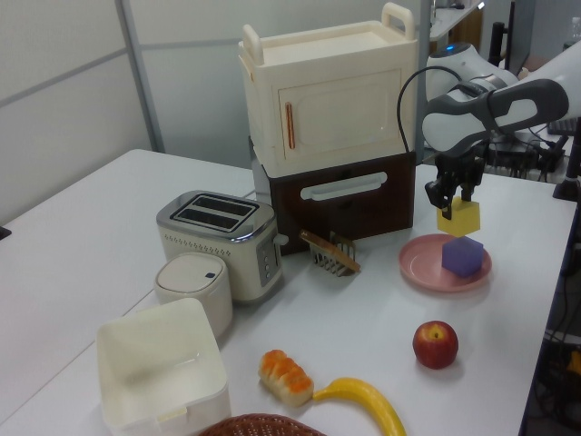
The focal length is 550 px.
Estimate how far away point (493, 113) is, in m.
0.794
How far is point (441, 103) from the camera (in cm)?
87.4
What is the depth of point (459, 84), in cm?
94.6
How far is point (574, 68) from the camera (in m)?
0.703
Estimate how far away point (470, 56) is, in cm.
92.4
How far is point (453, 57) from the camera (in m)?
0.926
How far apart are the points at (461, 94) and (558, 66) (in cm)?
17.7
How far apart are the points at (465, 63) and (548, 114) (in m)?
0.228
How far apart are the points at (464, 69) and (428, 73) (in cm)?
6.5
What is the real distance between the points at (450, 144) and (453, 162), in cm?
17.8
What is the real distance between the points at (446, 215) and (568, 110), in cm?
44.0
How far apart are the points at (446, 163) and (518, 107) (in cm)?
30.5
